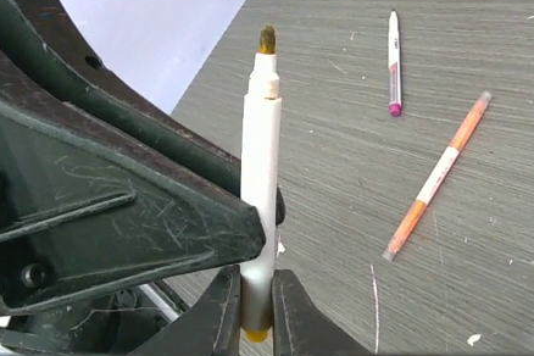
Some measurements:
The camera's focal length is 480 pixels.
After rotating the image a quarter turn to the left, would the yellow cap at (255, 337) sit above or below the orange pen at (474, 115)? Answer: Below
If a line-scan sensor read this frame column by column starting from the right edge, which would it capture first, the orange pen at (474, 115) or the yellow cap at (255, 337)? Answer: The orange pen
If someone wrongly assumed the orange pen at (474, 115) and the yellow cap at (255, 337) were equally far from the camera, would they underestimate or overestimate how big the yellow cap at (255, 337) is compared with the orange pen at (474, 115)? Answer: Overestimate
